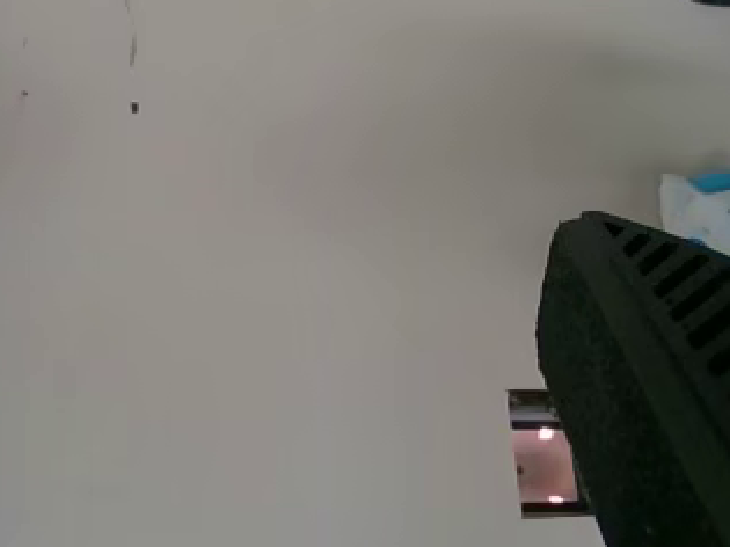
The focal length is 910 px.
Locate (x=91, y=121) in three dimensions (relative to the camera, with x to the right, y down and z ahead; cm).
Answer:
(-14.3, -7.9, 45.6)

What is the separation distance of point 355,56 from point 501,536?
0.862 ft

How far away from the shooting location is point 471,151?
509 mm

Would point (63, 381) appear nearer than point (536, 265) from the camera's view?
Yes

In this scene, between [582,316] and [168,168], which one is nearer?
[582,316]

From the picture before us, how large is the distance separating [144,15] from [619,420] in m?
0.45

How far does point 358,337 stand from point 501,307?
0.261 feet

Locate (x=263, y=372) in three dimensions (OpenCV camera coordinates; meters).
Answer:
(-0.049, 0.046, 0.436)

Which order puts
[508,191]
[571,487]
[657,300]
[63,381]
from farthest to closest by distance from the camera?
[508,191]
[571,487]
[63,381]
[657,300]

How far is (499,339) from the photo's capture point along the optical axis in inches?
18.66

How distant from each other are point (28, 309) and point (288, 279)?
0.13 m

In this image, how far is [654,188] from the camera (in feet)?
1.75

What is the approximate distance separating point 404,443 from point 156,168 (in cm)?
18.3

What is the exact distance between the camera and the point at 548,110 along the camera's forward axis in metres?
0.53

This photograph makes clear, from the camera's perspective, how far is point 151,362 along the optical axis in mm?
423

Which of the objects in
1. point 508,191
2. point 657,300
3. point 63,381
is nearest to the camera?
point 657,300

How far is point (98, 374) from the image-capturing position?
414 millimetres

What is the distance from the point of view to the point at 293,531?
0.41 meters

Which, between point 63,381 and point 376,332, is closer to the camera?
point 63,381

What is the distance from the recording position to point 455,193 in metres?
0.50

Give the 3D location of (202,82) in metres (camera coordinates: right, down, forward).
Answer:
(-0.089, -0.104, 0.480)

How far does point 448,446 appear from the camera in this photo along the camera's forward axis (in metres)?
0.45

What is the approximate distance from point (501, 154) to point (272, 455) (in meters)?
0.21
